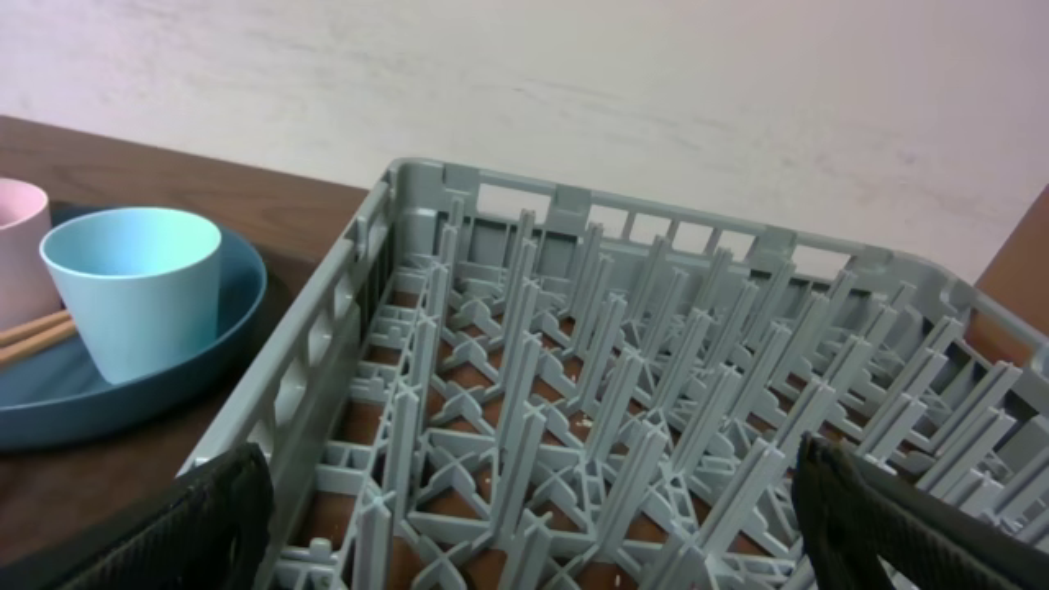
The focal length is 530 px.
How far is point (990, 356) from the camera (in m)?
0.44
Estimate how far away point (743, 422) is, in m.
0.36
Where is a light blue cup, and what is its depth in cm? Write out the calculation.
Location: (128, 256)
Opposite edges: (116, 210), (184, 359)
Apparent size = sqrt((184 - 116)^2 + (359 - 210)^2) = 164 px
Physical size: about 8.9 cm
Distance from the camera = focal length * physical size / apparent size = 530 * 8.9 / 164 = 28.8 cm
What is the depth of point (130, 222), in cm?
28.9
